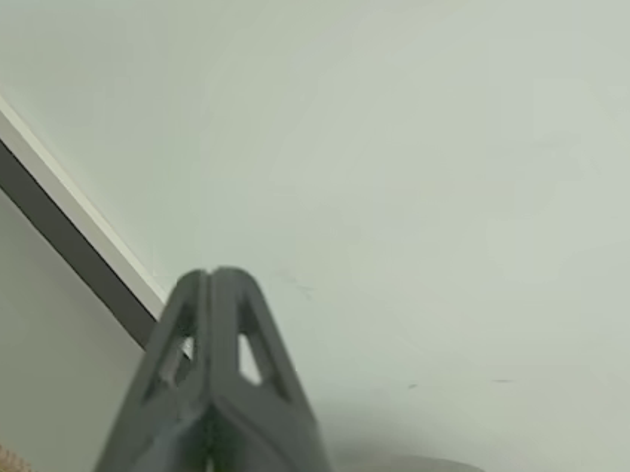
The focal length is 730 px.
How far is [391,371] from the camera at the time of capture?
2.751ft

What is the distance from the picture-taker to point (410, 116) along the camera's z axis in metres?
0.65

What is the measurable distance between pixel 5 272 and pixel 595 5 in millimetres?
563

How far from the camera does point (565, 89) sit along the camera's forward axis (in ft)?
2.10

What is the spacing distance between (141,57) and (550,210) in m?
0.40

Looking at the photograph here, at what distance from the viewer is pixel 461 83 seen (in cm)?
63.7

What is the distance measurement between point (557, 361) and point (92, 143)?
1.802ft

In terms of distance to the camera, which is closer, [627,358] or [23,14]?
[23,14]

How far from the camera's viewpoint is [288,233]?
72.5cm

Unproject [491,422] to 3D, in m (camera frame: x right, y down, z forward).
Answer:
(0.208, 0.223, 0.885)

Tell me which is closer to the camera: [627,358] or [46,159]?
[46,159]

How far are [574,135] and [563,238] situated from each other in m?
0.11

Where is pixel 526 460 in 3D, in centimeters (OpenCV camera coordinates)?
(26.2, 28.1, 92.6)

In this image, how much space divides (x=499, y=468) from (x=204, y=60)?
63.7cm

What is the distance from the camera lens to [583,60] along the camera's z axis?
626 millimetres

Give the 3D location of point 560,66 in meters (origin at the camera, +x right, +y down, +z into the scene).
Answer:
(0.199, -0.139, 0.628)

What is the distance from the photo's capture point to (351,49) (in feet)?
2.03

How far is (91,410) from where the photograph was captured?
705 mm

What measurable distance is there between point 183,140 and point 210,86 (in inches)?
2.38

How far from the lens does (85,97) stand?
0.64 m

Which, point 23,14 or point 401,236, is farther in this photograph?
point 401,236
